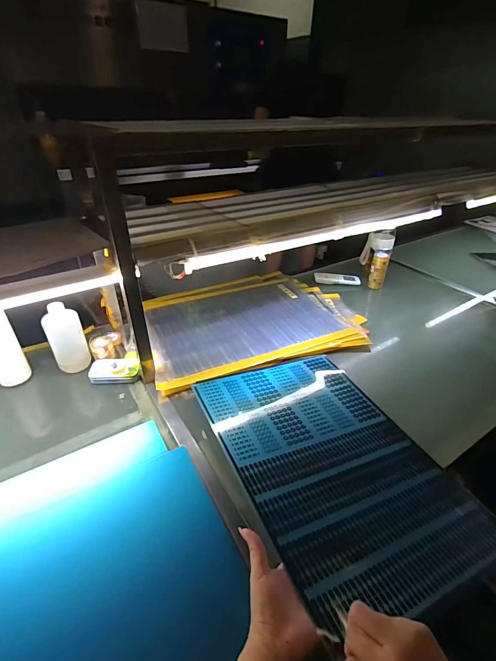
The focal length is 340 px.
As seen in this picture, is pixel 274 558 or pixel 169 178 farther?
pixel 169 178

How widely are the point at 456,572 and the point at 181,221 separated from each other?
768 mm

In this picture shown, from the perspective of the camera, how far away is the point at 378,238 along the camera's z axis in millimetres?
1155

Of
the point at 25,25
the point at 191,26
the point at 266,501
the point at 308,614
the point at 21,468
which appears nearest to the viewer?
the point at 308,614

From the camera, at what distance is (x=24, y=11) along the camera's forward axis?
170.2cm

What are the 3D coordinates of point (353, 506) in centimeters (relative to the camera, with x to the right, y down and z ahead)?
(16.7, 28.0, 54.5)

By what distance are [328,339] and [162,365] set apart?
0.442m

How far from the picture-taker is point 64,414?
2.772 feet

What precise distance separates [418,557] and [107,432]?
56.1 cm

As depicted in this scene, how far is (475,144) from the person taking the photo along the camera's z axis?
1540mm

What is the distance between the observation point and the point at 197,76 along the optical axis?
6.850 ft

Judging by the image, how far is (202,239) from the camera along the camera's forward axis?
0.679 metres

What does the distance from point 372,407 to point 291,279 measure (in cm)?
61.1

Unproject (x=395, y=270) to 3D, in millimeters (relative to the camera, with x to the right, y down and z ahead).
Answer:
(694, -283, 1611)

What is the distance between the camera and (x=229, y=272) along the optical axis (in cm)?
187.0

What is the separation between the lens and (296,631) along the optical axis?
0.377m

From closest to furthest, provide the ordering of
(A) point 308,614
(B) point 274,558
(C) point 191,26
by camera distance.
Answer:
(A) point 308,614 < (B) point 274,558 < (C) point 191,26

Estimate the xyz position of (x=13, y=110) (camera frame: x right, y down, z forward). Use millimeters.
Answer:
(-1225, -1150, 1791)

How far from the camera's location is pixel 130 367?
0.804m

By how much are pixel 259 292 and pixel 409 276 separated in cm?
83.4

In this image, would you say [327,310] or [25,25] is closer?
[327,310]

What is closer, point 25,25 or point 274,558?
point 274,558

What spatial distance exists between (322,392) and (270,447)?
0.694ft
